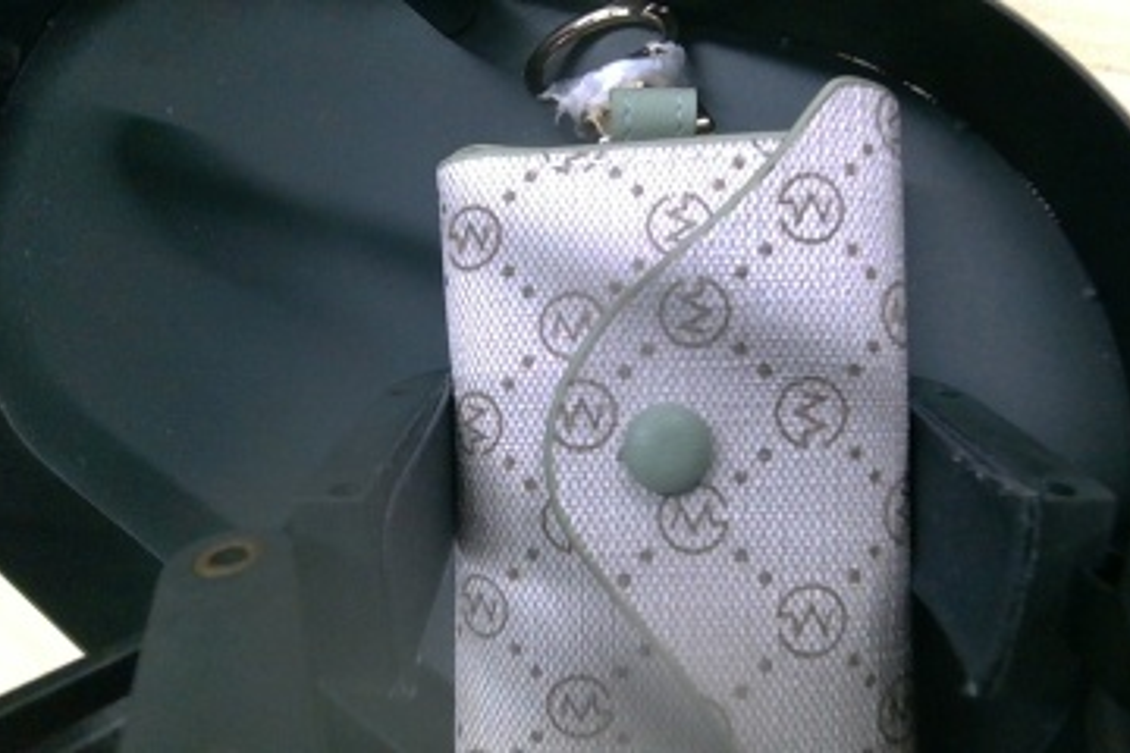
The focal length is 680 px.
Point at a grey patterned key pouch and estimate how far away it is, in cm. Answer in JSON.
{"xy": [673, 271], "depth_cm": 8.1}
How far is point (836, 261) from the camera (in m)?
0.079
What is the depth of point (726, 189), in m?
0.080
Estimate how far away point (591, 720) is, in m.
0.084
